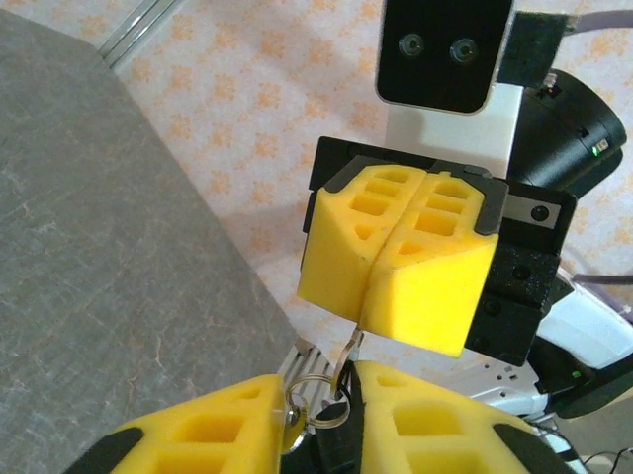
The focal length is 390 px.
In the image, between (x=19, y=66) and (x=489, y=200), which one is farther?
(x=19, y=66)

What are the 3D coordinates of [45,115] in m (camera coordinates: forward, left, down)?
(0.528, 0.365, -0.169)

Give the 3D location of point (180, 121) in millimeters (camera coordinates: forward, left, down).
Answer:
(797, 270, -239)

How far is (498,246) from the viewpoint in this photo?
0.487 feet

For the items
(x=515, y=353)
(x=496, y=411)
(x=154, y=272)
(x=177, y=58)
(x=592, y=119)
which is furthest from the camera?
(x=177, y=58)

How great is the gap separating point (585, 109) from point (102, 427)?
434mm

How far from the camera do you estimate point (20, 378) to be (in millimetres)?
319

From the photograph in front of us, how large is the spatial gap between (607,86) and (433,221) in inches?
28.64

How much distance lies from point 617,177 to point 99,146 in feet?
2.739

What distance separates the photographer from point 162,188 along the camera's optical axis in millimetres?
668

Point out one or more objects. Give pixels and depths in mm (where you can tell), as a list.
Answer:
- padlock [333,444]: 434 mm
- key [355,341]

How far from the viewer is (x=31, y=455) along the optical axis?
296 millimetres

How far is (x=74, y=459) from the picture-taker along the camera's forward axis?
318 millimetres

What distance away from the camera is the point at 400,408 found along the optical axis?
0.071m

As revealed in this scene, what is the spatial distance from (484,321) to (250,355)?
505 millimetres

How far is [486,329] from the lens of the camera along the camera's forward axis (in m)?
0.149

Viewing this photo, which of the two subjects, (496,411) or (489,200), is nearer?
(496,411)

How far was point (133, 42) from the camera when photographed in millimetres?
774
